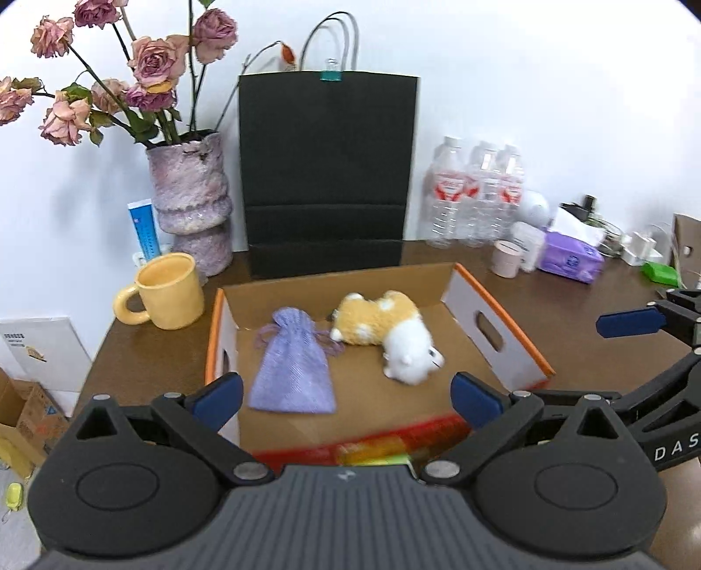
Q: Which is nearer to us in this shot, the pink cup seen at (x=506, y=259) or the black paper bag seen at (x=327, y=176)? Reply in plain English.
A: The black paper bag, it seems.
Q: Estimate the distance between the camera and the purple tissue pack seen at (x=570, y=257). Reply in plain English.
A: Depth: 54.1 cm.
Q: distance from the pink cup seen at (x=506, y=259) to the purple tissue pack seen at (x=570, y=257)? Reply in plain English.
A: The distance is about 15.6 cm.
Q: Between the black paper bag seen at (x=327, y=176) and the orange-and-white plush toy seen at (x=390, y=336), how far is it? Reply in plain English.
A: roughly 24.6 cm
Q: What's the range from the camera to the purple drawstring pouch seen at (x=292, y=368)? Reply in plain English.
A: 34.7 cm, roughly.
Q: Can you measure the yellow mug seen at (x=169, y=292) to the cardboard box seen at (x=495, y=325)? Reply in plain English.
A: I get 42.1 cm.
